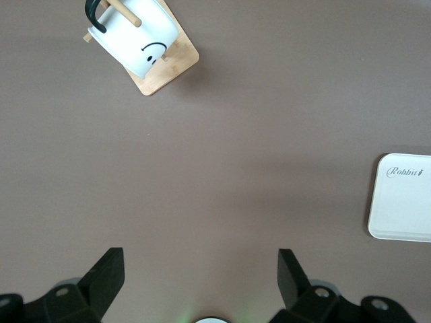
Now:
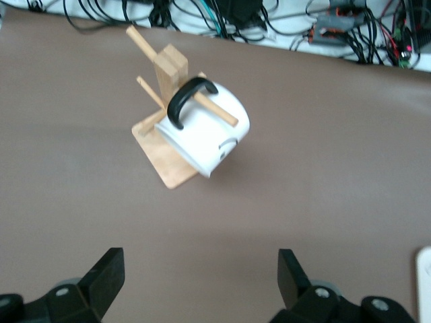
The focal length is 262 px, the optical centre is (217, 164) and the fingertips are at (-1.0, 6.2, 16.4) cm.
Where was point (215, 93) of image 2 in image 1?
out of view
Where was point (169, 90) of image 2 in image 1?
out of view
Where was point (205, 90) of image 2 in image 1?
out of view
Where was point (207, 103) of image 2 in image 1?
[114, 4]
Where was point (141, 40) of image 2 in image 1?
out of view
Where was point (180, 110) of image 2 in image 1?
[95, 12]
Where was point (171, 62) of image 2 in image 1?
out of view
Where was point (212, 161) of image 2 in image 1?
[139, 64]
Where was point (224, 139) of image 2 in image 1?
[147, 41]
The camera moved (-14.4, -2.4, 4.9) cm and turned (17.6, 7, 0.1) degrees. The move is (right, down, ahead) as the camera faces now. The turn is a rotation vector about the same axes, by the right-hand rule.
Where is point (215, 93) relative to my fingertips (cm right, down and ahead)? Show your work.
In image 1: out of view, so can't triangulate
Depth by eye: about 29.8 cm
Right of the camera = (x - centre x) * depth / focal length = (215 - 217) * 29.8 / 262 = -0.2 cm
Down from the camera = (y - centre y) * depth / focal length = (93 - 164) * 29.8 / 262 = -8.1 cm
From the fingertips = (right, down, depth) - fingertips = (-0.2, -8.1, 29.8) - (-1.0, 6.2, 16.4) = (0.8, -14.3, 13.4) cm
Between the fingers? no
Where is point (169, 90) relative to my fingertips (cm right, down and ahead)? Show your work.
In image 1: out of view, so can't triangulate
Depth by eye: about 29.1 cm
Right of the camera = (x - centre x) * depth / focal length = (169 - 217) * 29.1 / 262 = -5.3 cm
Down from the camera = (y - centre y) * depth / focal length = (90 - 164) * 29.1 / 262 = -8.2 cm
From the fingertips = (right, down, depth) - fingertips = (-5.3, -8.2, 29.1) - (-1.0, 6.2, 16.4) = (-4.3, -14.4, 12.7) cm
Between the fingers? no
